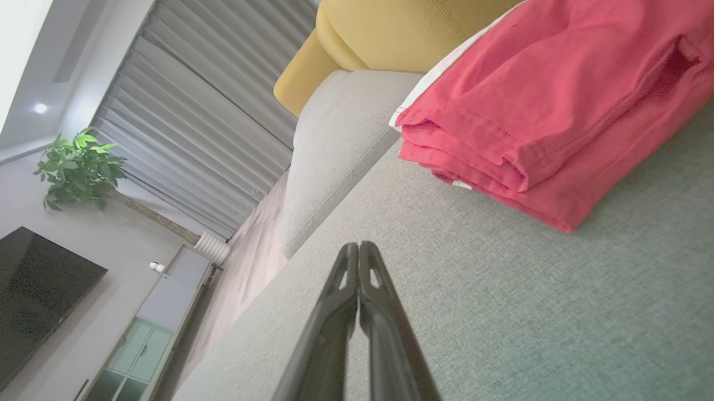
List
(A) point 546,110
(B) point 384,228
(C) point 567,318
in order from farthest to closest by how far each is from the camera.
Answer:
(B) point 384,228 → (A) point 546,110 → (C) point 567,318

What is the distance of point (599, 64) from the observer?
14.5 cm

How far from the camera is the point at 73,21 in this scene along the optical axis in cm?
261.4

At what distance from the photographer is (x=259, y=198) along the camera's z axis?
4.036m

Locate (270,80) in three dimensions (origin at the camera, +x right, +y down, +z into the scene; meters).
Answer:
(-1.008, -1.382, 3.521)

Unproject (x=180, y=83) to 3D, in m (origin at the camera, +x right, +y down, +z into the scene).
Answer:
(-1.990, -1.313, 3.378)

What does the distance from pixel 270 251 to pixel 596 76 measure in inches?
83.50

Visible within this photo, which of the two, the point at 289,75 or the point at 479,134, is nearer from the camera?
the point at 479,134

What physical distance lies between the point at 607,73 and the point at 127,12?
4114 millimetres

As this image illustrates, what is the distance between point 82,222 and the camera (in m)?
2.717

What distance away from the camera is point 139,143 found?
3.532 m

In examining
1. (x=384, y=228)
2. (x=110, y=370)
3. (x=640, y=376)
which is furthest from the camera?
(x=110, y=370)

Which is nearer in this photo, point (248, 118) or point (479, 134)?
point (479, 134)

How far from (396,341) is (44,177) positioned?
13.309 ft

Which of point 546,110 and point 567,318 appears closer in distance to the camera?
point 567,318

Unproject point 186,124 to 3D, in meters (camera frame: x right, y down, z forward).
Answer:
(-2.040, -0.899, 3.546)

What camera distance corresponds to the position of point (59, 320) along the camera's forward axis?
190.6cm

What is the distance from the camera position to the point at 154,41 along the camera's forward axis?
3.186 metres

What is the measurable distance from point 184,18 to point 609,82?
402.6cm

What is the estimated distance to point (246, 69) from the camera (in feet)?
11.282

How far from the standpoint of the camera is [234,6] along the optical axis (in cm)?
319.9

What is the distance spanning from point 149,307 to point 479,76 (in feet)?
9.121

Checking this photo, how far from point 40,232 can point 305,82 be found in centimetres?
262.5
